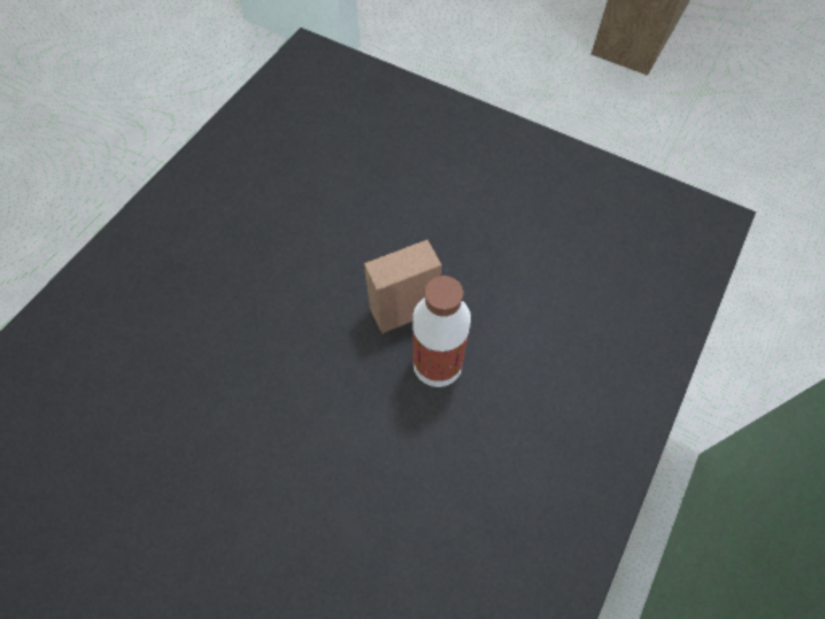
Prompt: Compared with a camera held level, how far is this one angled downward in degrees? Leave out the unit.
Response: 62

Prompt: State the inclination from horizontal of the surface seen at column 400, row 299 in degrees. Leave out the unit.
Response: 90

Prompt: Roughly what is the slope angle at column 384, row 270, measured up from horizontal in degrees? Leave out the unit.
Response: 0

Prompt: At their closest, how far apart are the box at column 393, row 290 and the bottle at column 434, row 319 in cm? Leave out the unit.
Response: 3

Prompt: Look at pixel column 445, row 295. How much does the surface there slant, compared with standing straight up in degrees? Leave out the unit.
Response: 90

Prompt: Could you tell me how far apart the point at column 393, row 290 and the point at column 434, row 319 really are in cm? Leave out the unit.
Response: 8

